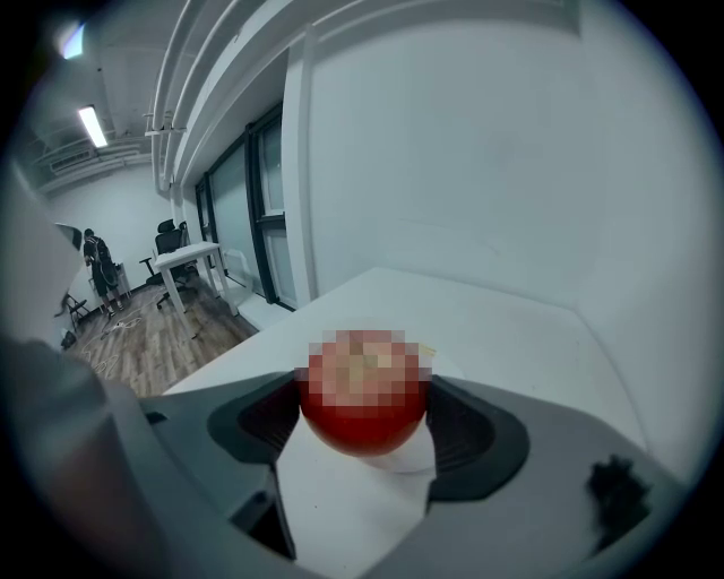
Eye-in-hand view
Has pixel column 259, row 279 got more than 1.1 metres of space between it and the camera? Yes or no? yes
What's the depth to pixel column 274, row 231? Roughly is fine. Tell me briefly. Roughly 1.3 metres from the viewpoint.
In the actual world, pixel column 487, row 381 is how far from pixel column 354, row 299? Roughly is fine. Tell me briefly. ~0.3 metres
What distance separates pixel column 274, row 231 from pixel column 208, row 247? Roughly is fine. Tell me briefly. That's roughly 0.7 metres.
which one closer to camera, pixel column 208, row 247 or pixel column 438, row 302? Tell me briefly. Pixel column 438, row 302 is in front.
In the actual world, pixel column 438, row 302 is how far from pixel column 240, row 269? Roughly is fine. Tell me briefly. About 2.5 metres, straight-line.
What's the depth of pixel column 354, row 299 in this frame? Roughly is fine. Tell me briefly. Depth: 0.4 metres.
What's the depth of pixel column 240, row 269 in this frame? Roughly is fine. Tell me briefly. 2.0 metres, roughly.
